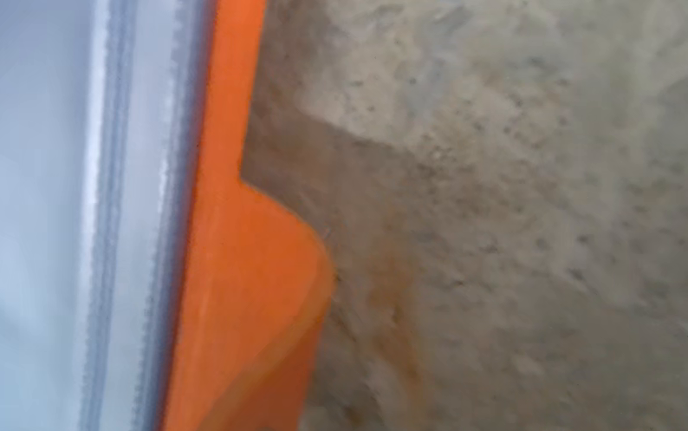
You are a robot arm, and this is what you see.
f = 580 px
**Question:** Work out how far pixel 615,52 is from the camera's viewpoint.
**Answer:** 79 mm

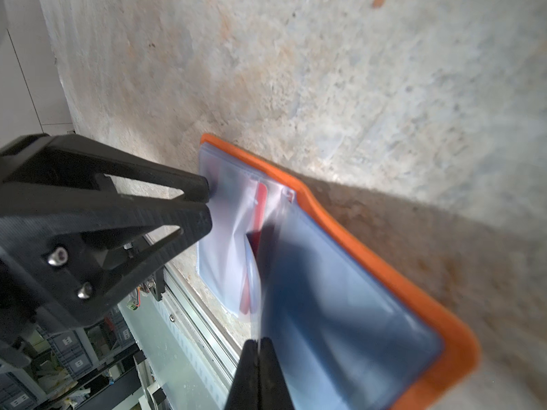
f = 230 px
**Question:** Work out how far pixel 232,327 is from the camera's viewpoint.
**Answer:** 188 mm

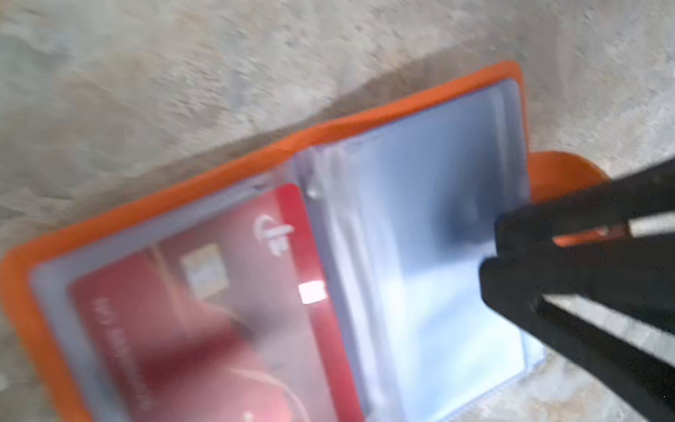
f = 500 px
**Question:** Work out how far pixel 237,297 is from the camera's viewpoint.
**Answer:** 118 mm

